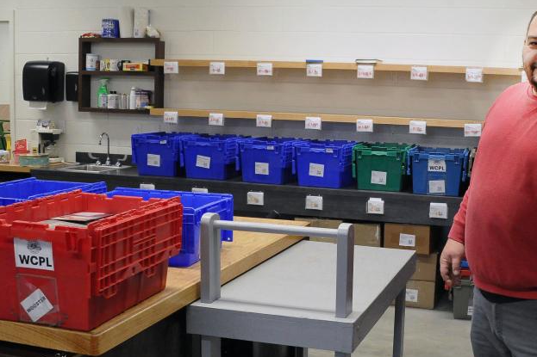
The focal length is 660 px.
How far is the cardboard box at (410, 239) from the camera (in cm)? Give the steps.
Edges: (383, 237), (431, 240)
Actual span ≈ 36.2 cm
Span in the image = √((431 − 383)² + (240 − 237)²) = 48 px
Depth = focal length × actual span / span in the image = 660 × 36.2 / 48 = 497.8 cm
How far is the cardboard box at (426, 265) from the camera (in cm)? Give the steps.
Edges: (431, 253), (431, 281)
Actual span ≈ 20.7 cm
Span in the image = 281 − 253 = 28 px
Depth = focal length × actual span / span in the image = 660 × 20.7 / 28 = 487.9 cm
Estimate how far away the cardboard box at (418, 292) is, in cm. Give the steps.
Edges: (405, 294), (435, 294)
Actual span ≈ 22.6 cm
Span in the image = 435 − 405 = 30 px
Depth = focal length × actual span / span in the image = 660 × 22.6 / 30 = 497.2 cm
